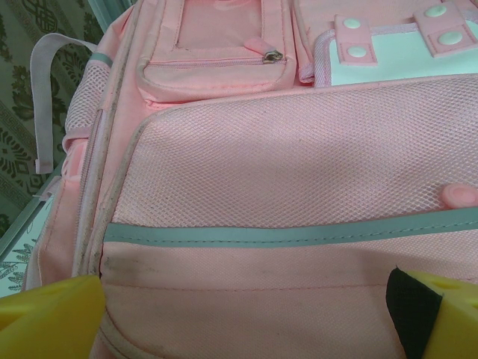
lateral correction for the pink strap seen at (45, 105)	left
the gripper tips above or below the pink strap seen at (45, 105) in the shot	below
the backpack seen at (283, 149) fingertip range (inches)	3.4
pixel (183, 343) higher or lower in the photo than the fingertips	lower
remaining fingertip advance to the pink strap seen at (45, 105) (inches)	10.1
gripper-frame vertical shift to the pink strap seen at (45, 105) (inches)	0.2 up
